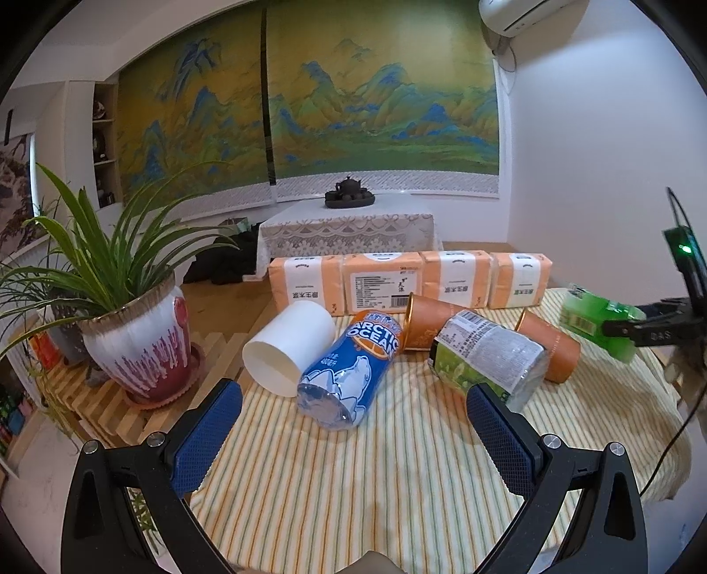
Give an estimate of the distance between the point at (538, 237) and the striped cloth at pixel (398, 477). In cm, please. 155.9 cm
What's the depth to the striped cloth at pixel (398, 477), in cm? 18.4 cm
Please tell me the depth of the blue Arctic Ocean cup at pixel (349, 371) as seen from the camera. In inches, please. 8.5 in
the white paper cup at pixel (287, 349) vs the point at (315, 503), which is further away the white paper cup at pixel (287, 349)
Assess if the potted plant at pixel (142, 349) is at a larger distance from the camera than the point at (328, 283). no
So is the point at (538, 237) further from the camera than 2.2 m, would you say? no
